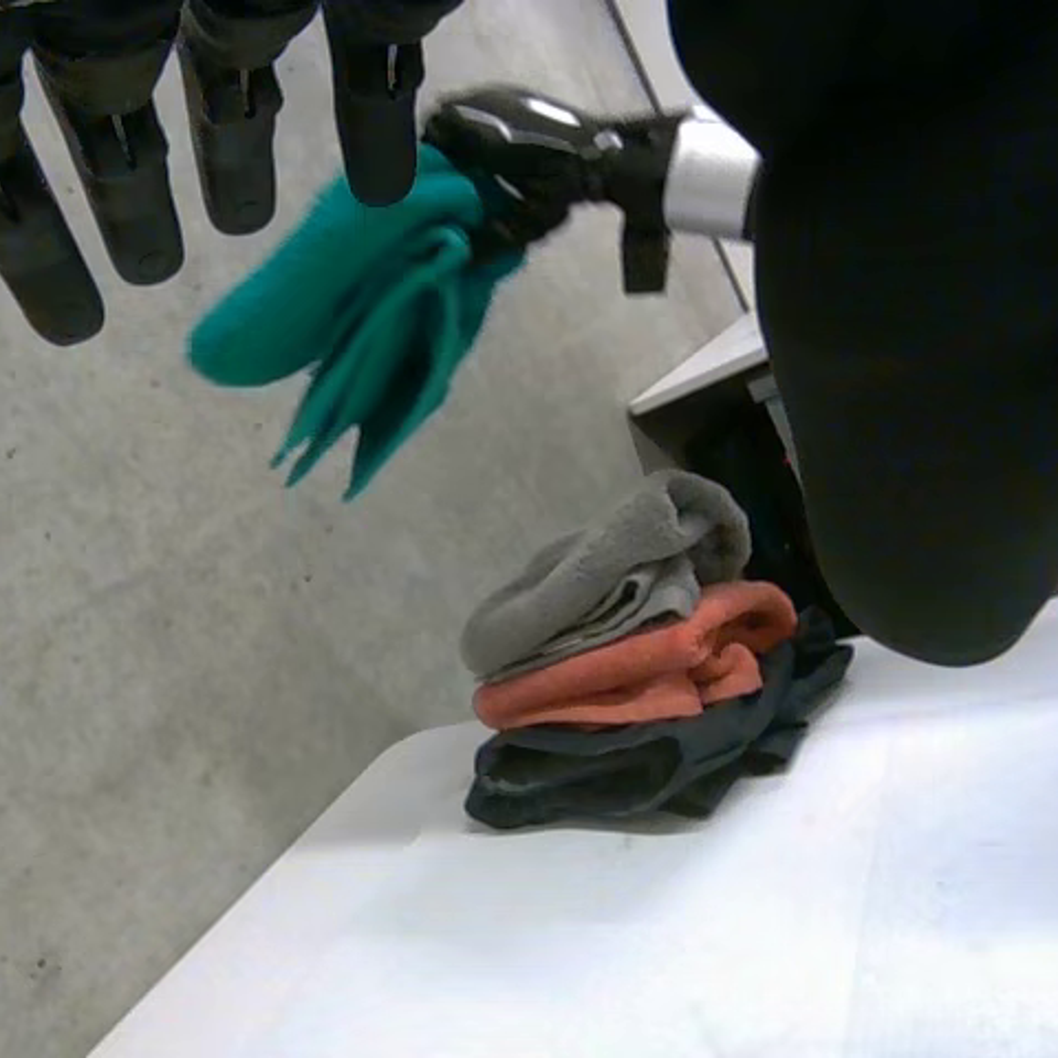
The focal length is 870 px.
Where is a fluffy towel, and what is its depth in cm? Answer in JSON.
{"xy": [675, 538], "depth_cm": 55.6}
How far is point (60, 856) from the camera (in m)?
0.680
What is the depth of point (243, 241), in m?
1.041
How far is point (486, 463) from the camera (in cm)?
129.9
